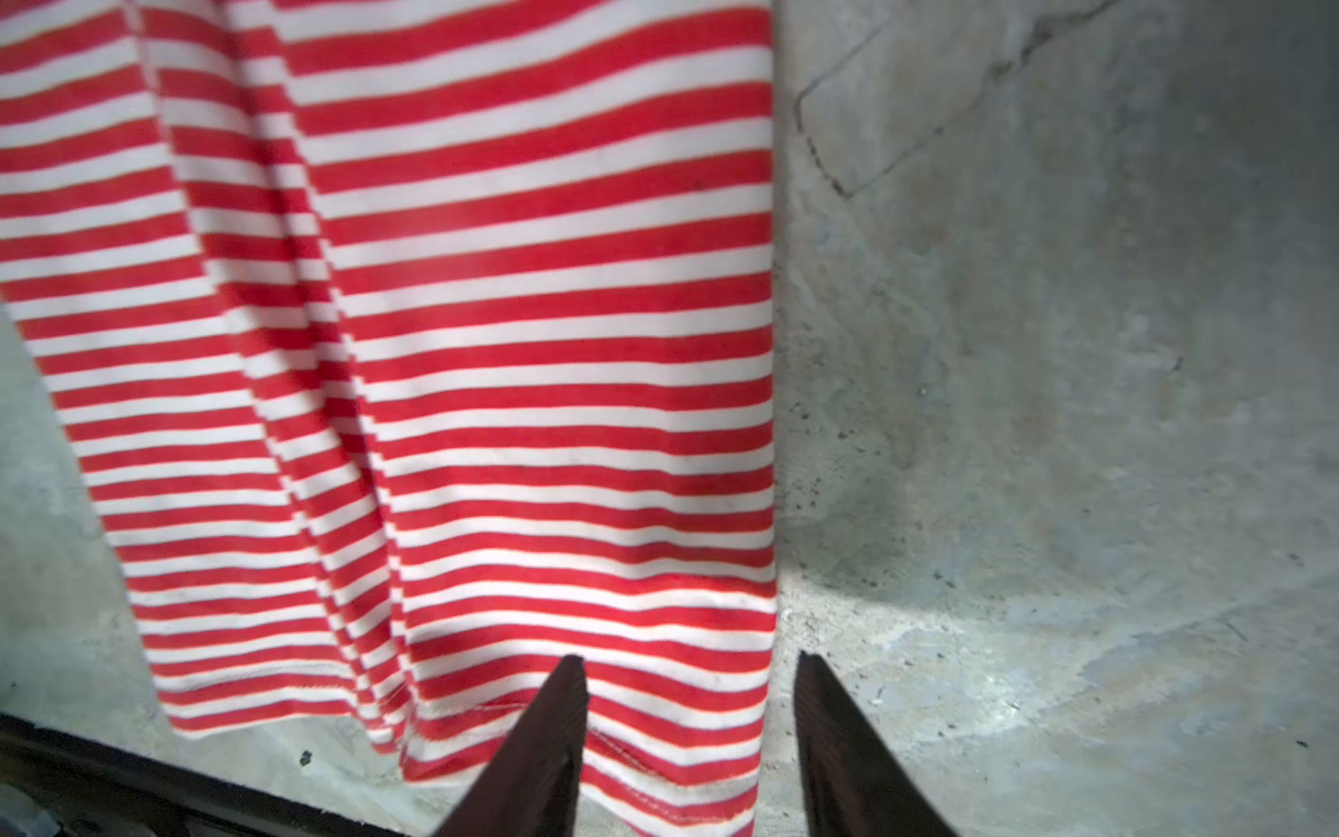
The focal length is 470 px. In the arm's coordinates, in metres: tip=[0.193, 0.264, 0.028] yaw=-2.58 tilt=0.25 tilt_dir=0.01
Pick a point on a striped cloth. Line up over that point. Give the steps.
Striped cloth: at (388, 245)
Spot straight below the gripper: (695, 616)
Gap right in the image: about -0.067 m
Gap up in the image: about 0.078 m
Image right, in the arm's axes = (cos(yaw), sin(yaw)) = (cos(-2.58), sin(-2.58)) = (-0.846, -0.533)
Image up, in the arm's axes = (-sin(yaw), cos(yaw)) = (0.533, -0.846)
Move = gap right * image right + gap up * image up = -0.067 * (-0.846, -0.533) + 0.078 * (0.533, -0.846) = (0.098, -0.030) m
New position = tip + move = (0.193, 0.264) + (0.098, -0.030) = (0.291, 0.234) m
Distance to move = sqrt(0.098^2 + (-0.030)^2) = 0.102 m
Lined up already (within 0.02 m)? 0.102 >= 0.02, so no
